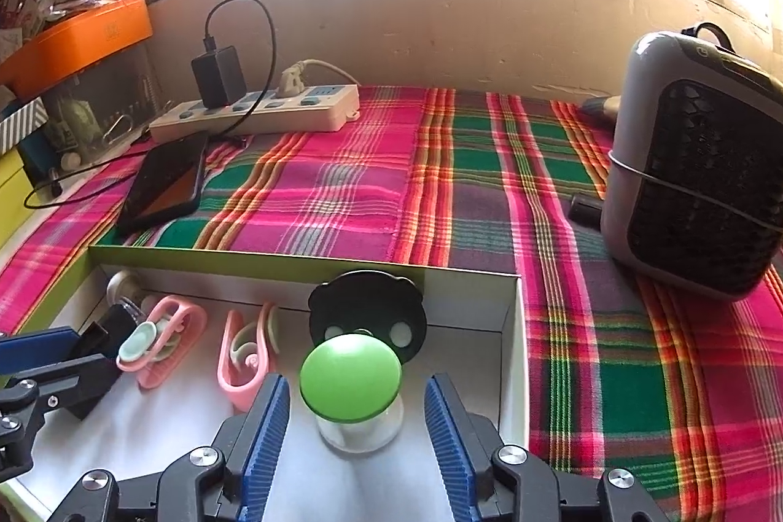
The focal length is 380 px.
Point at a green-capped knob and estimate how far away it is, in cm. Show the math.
Position in the image: (350, 376)
Edges: (299, 378), (400, 378)
Size in the image = 400 - 299 = 101 px
Actual size ≈ 3.3 cm
Depth = focal length · actual size / size in the image = 380 · 3.3 / 101 = 12.4 cm
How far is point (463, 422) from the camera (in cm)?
9.0
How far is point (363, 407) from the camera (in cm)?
11.1
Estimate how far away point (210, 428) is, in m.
0.143
